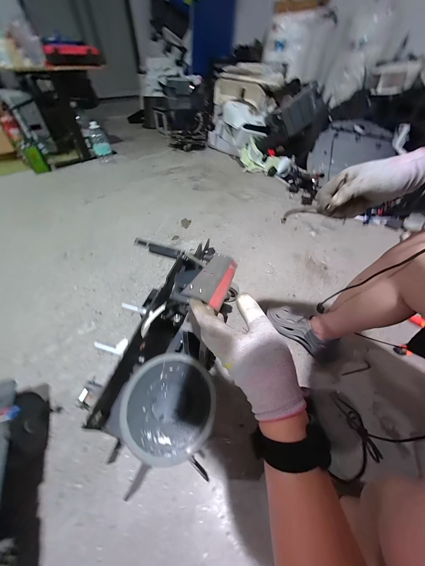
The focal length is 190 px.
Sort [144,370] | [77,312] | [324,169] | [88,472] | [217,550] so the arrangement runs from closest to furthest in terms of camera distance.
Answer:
1. [144,370]
2. [217,550]
3. [88,472]
4. [77,312]
5. [324,169]

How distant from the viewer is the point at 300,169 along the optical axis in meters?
1.490

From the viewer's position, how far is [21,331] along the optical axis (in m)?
0.778

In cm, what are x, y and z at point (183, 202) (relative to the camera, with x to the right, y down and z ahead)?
(-22.0, -60.4, 145.4)

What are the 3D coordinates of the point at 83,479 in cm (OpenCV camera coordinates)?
(-35.2, 53.5, 52.8)

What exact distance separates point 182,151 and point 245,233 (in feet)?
4.902

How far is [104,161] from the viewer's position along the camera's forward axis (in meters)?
1.780

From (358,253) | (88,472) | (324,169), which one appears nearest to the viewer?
(88,472)

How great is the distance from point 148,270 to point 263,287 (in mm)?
595

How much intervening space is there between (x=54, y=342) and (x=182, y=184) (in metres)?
1.433

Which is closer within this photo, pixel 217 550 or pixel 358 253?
pixel 217 550

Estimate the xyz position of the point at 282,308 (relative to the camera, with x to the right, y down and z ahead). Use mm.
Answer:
(285, 104, 795)

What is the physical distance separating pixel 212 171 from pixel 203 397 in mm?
1970

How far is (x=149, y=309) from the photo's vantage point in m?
0.387

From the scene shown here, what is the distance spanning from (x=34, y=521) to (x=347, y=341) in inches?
42.08

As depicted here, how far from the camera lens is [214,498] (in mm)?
497

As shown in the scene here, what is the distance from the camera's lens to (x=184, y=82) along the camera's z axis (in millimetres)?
1661

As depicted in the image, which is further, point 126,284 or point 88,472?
point 126,284

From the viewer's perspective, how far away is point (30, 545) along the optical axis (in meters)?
0.442

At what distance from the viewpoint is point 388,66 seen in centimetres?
128.5

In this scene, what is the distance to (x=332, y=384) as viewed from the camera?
0.671 m

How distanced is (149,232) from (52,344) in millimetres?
763

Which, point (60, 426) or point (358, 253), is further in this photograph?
point (358, 253)
